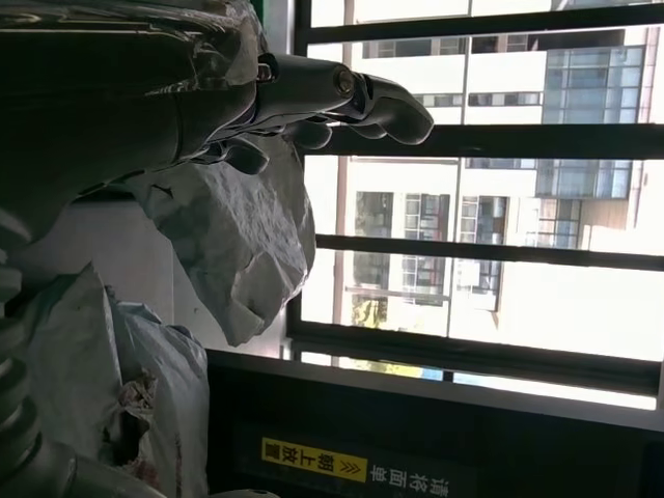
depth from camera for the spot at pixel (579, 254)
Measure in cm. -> 224cm
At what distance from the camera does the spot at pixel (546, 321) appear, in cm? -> 232cm
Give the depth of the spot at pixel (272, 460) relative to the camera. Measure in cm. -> 39cm
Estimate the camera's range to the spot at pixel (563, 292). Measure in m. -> 2.29m
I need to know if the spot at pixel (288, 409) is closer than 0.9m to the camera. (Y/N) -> Y
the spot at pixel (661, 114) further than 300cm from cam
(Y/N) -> N
